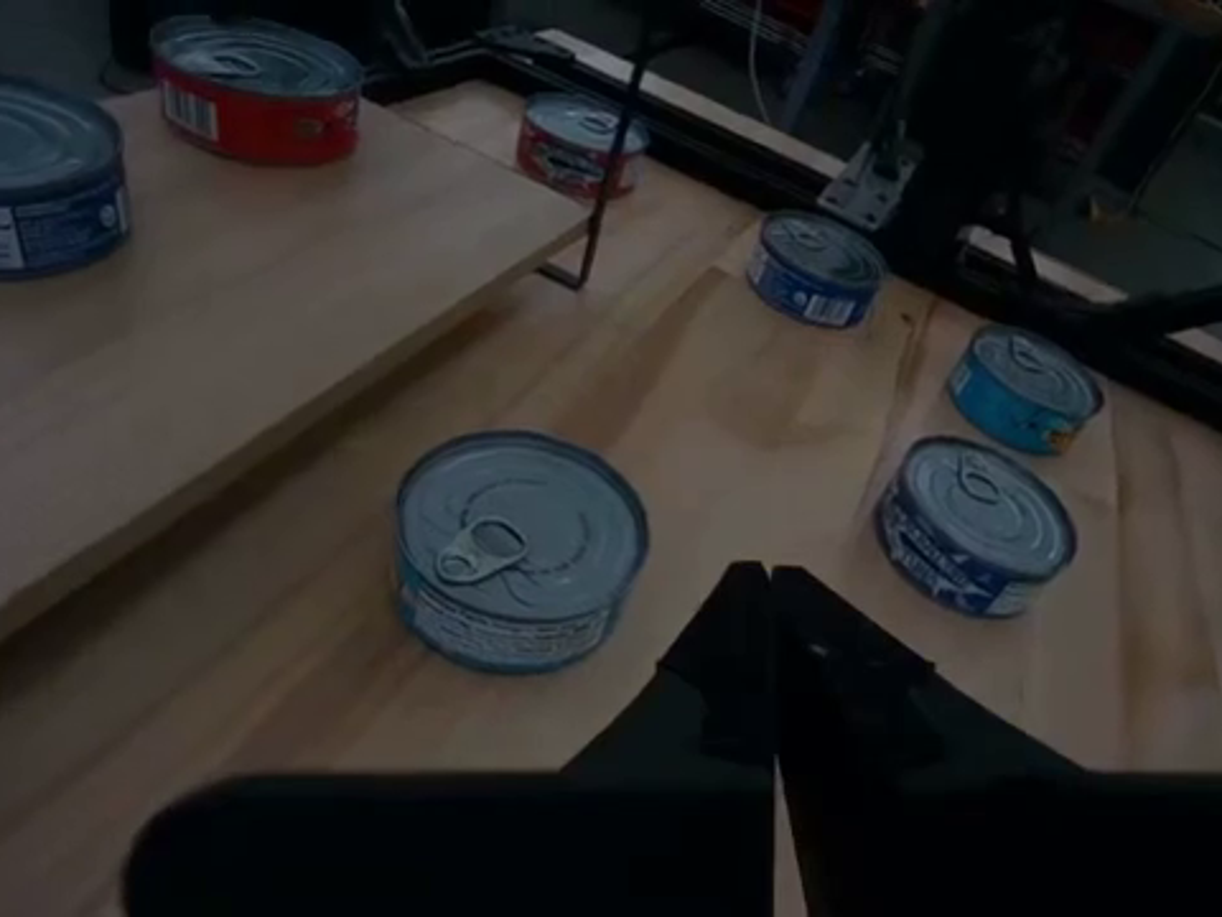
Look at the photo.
**If the robot was trying to centre the blue-labelled tin near (815, 271), did its aim overshoot to the right?**
no

**Dragging the blue-labelled tin near (815, 271) to the left in the image: toward the centre or away from the centre?**
toward the centre

